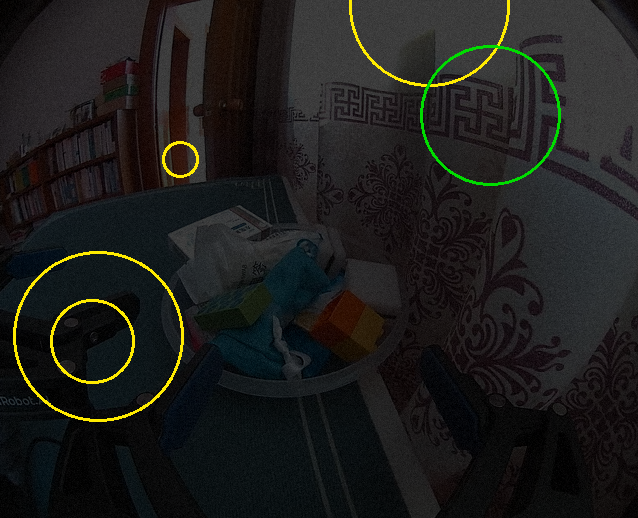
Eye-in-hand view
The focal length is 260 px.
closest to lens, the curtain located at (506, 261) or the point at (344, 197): the curtain located at (506, 261)
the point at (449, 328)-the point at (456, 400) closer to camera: the point at (456, 400)
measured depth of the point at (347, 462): 127 millimetres
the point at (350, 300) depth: 181 millimetres
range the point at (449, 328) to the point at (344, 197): 200 millimetres
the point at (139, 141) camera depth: 1215 millimetres
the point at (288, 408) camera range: 160 millimetres
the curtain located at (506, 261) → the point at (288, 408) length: 164 millimetres
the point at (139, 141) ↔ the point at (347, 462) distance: 1840 millimetres
